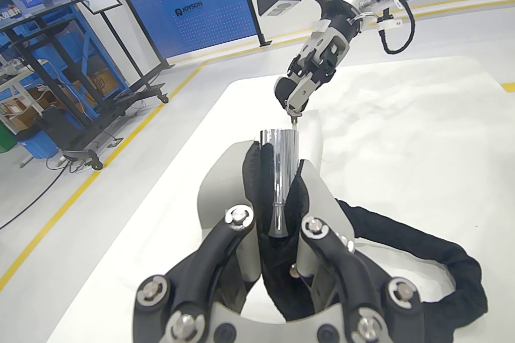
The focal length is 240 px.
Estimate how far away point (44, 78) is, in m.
1.68
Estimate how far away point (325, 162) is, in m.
0.38
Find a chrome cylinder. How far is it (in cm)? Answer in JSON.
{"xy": [278, 144], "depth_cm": 12.6}
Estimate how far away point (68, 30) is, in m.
2.23
